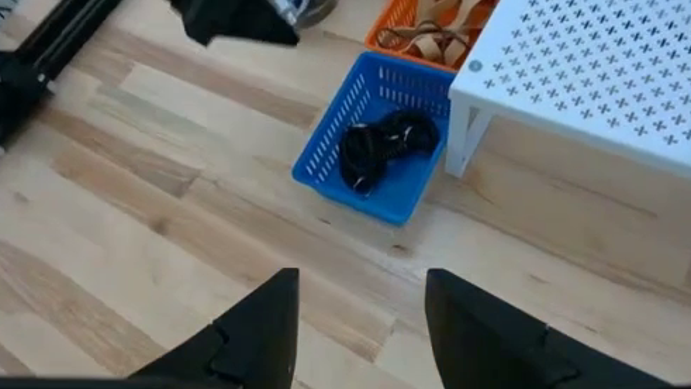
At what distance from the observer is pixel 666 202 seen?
0.407 metres

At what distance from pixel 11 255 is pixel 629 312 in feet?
2.041

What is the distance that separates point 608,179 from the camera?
1.390 feet

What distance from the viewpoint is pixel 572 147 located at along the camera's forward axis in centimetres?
44.3

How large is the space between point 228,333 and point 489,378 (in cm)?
4.2

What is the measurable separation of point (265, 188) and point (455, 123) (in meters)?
0.211

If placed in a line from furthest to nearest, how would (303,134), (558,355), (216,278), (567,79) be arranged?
(303,134) → (216,278) → (567,79) → (558,355)

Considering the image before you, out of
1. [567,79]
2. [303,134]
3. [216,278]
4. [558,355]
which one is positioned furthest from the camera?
[303,134]

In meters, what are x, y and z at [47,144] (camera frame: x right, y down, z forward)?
(-0.379, -0.064, 0.558)

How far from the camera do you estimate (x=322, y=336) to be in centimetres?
40.4

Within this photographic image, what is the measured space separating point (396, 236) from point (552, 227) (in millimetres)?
138

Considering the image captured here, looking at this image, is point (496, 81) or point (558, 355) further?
point (496, 81)

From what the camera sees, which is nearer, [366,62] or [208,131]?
[366,62]

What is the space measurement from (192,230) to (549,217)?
0.349m

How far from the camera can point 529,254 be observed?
1.333 ft

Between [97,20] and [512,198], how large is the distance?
59.8cm

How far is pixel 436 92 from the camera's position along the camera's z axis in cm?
45.2

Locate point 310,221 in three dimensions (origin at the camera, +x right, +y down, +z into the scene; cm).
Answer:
(-3.6, 2.8, 45.3)

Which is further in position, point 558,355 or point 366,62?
point 366,62

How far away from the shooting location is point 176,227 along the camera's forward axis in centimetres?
47.6

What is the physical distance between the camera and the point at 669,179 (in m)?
0.415

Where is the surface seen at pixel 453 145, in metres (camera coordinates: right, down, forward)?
(0.092, -0.041, 0.396)

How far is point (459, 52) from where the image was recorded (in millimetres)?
474
